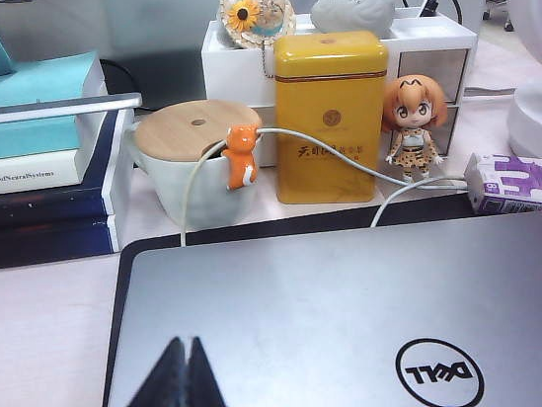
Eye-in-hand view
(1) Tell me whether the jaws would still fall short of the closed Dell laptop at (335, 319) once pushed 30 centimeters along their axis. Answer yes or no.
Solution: no
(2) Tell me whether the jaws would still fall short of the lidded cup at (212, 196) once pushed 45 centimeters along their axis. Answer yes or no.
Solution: no
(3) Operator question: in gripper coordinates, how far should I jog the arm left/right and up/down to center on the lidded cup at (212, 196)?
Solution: left 1.0 centimeters, down 11.5 centimeters
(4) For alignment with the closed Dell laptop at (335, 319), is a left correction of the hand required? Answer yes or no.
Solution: no
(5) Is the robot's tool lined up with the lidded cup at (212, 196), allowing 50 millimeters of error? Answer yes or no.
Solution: no
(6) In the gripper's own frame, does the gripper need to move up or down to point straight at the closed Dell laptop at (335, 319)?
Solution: down
